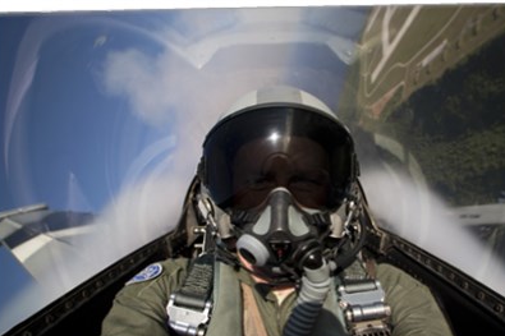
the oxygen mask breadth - 6 in
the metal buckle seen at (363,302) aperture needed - 3 in
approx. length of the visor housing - 9 in
